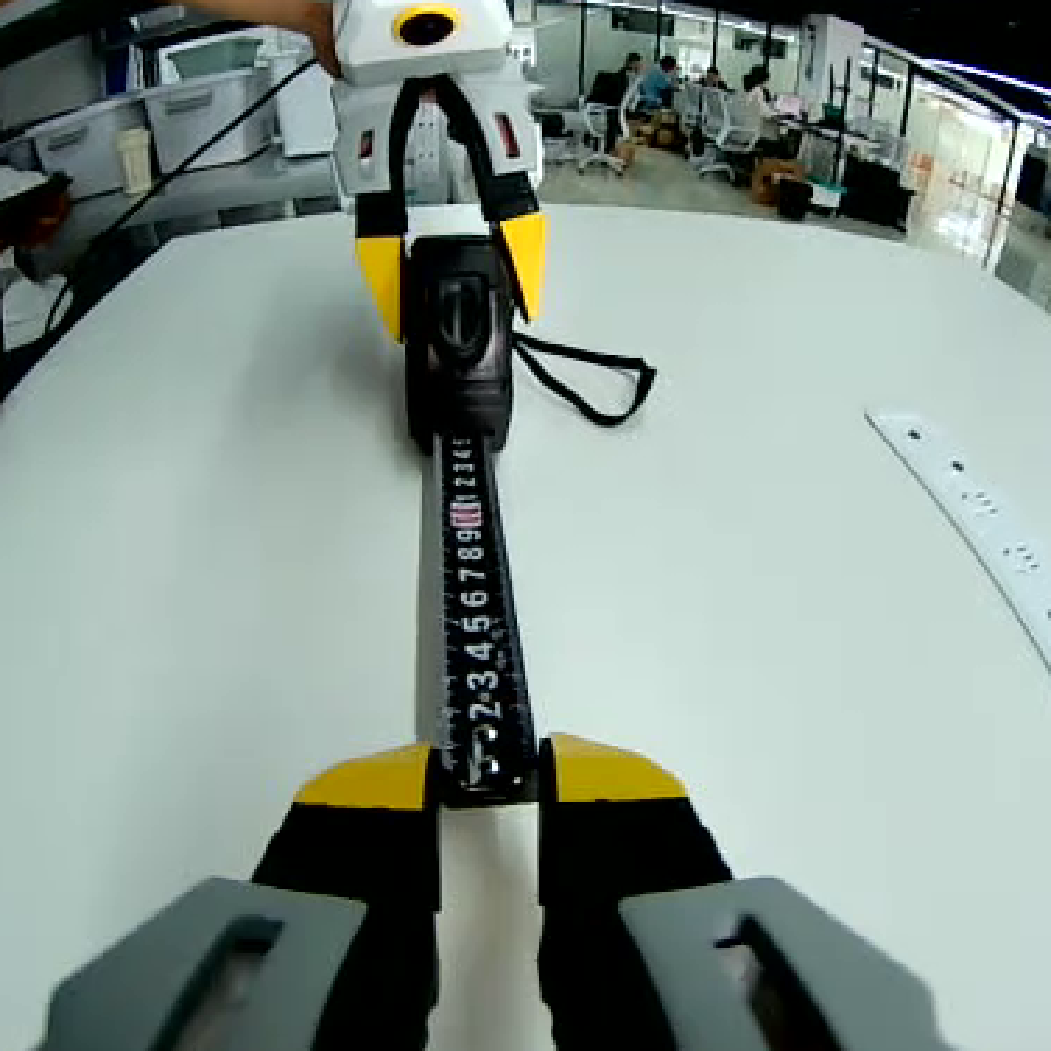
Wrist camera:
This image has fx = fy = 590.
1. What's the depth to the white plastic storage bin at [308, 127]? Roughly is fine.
Close to 112 cm.
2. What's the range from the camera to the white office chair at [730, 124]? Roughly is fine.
407 cm.
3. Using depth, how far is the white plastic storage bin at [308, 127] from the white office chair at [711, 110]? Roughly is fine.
It comes to 452 cm.
